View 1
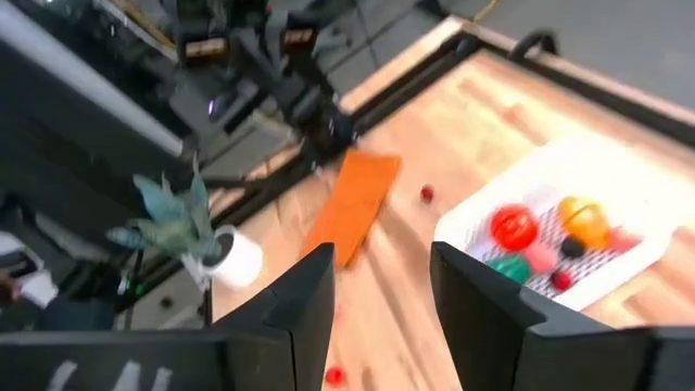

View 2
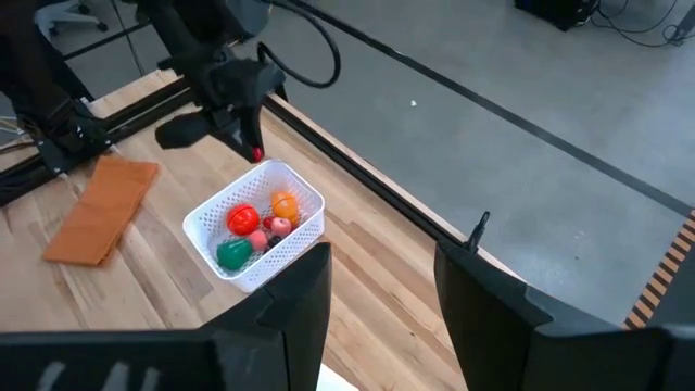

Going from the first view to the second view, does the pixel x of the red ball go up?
no

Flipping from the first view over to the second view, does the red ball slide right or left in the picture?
left

